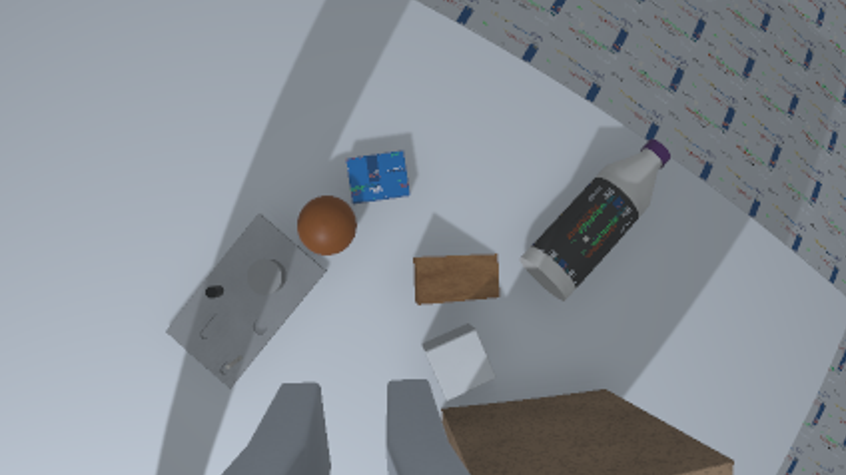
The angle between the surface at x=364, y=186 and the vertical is 90°.
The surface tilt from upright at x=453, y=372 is 90°.
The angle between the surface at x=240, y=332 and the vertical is 90°.
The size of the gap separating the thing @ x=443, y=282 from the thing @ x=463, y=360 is 2.4 cm.
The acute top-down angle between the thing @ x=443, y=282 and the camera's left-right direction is 2°.
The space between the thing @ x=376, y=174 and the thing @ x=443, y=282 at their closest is 6.1 cm.
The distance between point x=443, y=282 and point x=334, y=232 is 11.5 cm.
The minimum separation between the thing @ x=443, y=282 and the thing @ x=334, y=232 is 6.0 cm.
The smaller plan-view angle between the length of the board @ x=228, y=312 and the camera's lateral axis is 50°.
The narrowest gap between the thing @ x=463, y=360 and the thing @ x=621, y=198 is 8.0 cm.
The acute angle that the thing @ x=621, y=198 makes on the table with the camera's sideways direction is 46°.
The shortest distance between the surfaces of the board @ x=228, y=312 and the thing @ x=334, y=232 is 1.2 cm.
